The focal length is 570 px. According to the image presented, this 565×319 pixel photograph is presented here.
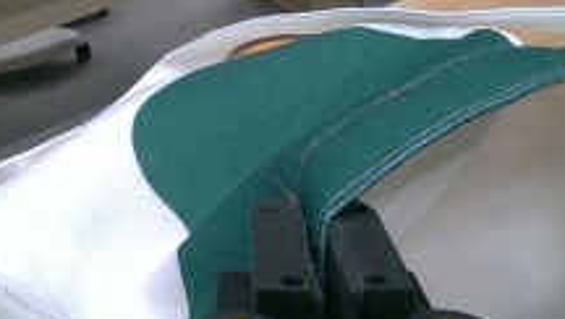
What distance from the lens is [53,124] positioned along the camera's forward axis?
5.397ft

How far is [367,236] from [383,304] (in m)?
0.018

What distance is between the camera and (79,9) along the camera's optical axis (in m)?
1.425

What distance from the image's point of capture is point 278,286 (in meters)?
0.079

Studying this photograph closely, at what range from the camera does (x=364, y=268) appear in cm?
8.3

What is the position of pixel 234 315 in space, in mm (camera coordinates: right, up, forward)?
(-6, -21, 74)

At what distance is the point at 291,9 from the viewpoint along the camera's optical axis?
2047 mm

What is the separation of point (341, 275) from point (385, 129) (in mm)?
54

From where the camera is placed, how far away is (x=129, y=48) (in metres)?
1.973

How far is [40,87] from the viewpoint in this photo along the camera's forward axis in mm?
1820

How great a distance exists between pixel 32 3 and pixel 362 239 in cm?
145.8

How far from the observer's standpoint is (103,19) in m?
2.175

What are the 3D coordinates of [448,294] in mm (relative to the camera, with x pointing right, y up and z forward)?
(56, -46, 193)

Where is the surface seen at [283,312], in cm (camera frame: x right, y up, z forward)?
(0.0, -2.2, 7.9)

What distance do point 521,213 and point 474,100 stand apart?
0.084 meters

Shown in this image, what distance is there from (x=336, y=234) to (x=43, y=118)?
5.699 feet

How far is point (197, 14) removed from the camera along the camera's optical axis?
83.90 inches
